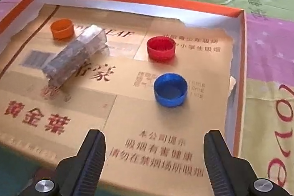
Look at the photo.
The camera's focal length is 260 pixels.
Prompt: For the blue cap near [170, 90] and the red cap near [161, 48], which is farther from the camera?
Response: The red cap is further.

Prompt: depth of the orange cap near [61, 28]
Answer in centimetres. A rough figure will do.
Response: Close to 31 cm.

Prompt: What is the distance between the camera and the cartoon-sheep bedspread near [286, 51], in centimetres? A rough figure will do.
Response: Its depth is about 29 cm.

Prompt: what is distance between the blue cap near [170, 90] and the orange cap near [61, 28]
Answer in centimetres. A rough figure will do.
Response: ~17 cm

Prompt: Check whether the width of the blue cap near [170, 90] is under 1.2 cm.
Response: no

